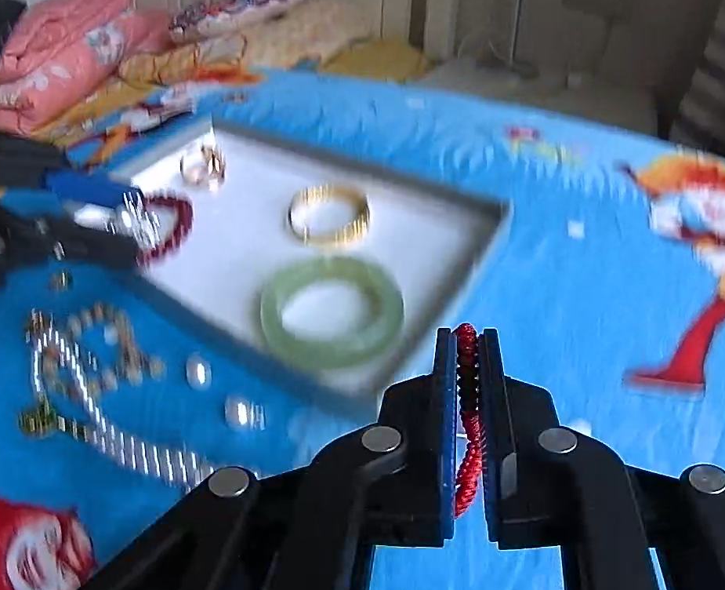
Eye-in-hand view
(1) What's the depth to the spot at x=278, y=124 in centimeters? No need to be exact.
Solution: 47
(2) Estimate the camera's range to the spot at x=67, y=356. Give it in centimeters. No need to be exact.
Solution: 24
(3) Distance between the spot at x=67, y=356 and the spot at x=372, y=109 please
Give it in centimeters. No need to be exact.
Solution: 39
(4) The spot at x=372, y=109 is less than 20 cm from camera, true? True or false?
Solution: False.
(5) If I'm looking through this camera, how far away is the spot at x=621, y=493 in centimeters? No need to be exact.
Solution: 6
(6) Going by depth from the camera, is the spot at x=175, y=351 the nearer one relative to the spot at x=379, y=517? True or false?
Solution: False.
